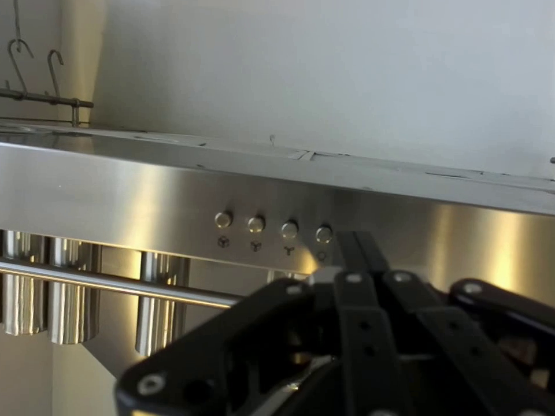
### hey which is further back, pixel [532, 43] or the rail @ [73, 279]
pixel [532, 43]

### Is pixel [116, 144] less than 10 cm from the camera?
no

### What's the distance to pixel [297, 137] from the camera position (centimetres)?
approx. 68.0 cm

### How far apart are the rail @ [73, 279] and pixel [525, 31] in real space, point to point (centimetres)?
approx. 68.3 cm

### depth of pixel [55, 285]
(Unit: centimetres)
approx. 26.5 cm

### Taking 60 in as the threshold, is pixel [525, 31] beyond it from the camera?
no

